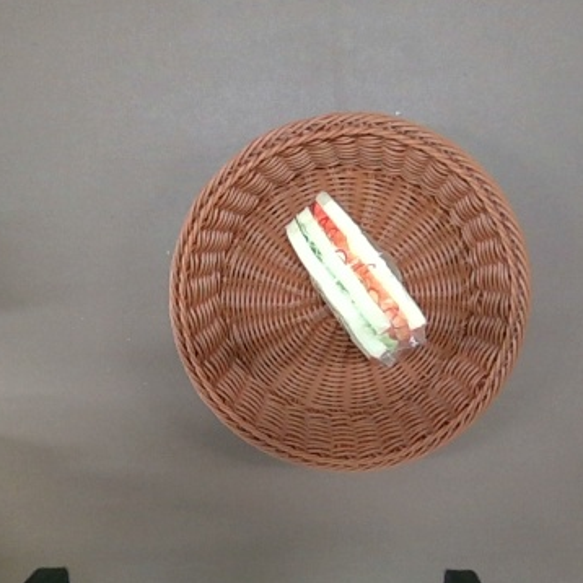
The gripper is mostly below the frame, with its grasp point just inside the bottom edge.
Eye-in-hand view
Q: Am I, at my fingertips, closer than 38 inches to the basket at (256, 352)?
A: yes
